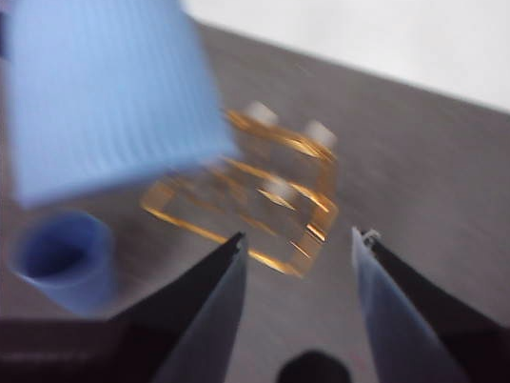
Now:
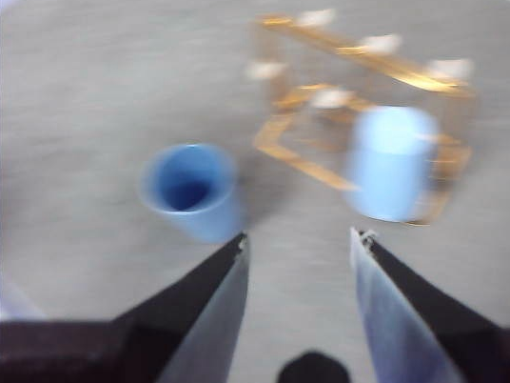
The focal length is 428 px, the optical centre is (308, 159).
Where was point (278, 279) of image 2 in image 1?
hidden
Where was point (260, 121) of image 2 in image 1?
[143, 187]
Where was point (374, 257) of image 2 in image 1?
on the gripper
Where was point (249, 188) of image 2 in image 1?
[131, 254]
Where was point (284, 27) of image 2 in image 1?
hidden
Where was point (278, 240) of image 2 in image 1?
hidden
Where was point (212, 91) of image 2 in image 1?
hidden
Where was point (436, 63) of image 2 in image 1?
[307, 133]
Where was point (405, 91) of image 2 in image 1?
[282, 157]
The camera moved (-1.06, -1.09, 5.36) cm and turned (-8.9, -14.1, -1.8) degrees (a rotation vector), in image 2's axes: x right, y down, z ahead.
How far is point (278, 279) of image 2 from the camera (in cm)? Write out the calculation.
In image 1: hidden, so can't triangulate
Depth by eye ≈ 47.4 cm
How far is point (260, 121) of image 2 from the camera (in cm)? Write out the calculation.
In image 1: (143, 187)
Lens distortion: small
Corrected for the turn = (143, 187) rotated by (8.9, 14.1, 1.8) degrees = (256, 117)
Parallax in x = 256 - 260 = -4 px, too small to triangulate
Depth by eye ≈ 59.6 cm
